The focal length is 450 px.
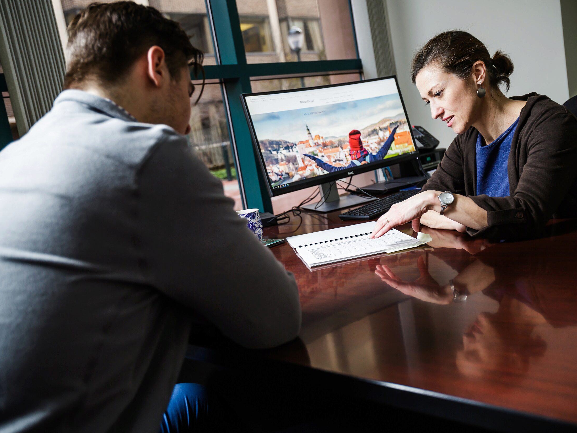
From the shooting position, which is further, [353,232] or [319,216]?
[319,216]

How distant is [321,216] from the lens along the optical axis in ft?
5.86

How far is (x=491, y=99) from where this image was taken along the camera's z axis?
147cm

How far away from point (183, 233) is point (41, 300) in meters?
0.18

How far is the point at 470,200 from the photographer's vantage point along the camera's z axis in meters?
1.16

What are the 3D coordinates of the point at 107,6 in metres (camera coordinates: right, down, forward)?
(-0.31, -0.35, 0.76)

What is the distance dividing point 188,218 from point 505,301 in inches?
20.2

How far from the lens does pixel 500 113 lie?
4.80ft

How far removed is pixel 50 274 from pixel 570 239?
105 centimetres

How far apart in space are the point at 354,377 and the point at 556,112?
105 cm

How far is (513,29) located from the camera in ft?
8.10

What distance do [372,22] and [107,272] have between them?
2.65 metres

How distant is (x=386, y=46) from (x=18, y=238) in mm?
2717

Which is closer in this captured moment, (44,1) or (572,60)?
(44,1)

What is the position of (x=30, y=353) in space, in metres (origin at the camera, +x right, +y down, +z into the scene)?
(-0.31, 0.16, 0.54)

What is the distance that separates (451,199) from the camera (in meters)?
1.16

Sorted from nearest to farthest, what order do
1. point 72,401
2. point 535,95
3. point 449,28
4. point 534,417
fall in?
point 534,417, point 72,401, point 535,95, point 449,28

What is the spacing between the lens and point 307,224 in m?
1.67

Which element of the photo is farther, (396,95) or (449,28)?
(449,28)

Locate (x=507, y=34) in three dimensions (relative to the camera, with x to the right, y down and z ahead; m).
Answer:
(1.20, -1.00, 2.49)

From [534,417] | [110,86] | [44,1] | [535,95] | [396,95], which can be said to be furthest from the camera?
[396,95]

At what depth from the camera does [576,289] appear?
0.74 meters

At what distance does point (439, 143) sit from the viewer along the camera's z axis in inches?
92.8
